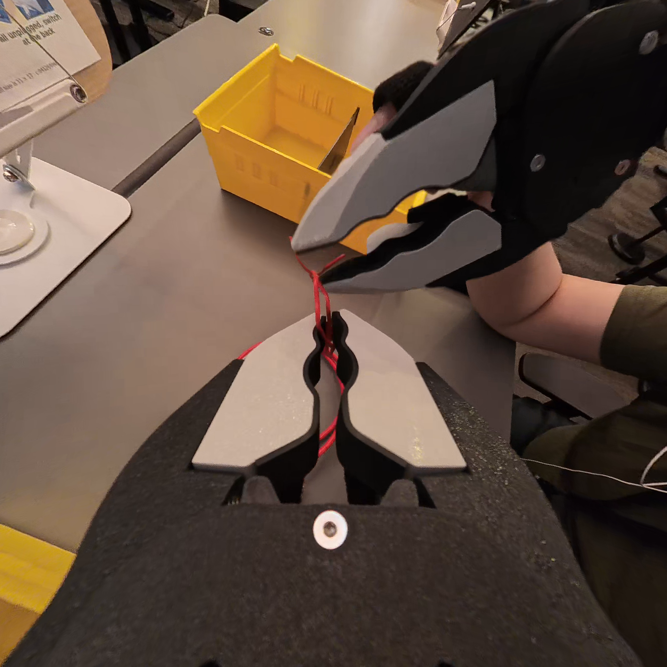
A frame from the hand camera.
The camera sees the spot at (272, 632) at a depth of 39 mm.
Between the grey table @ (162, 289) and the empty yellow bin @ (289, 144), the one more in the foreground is the grey table.
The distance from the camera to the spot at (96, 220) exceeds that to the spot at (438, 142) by 237 mm.
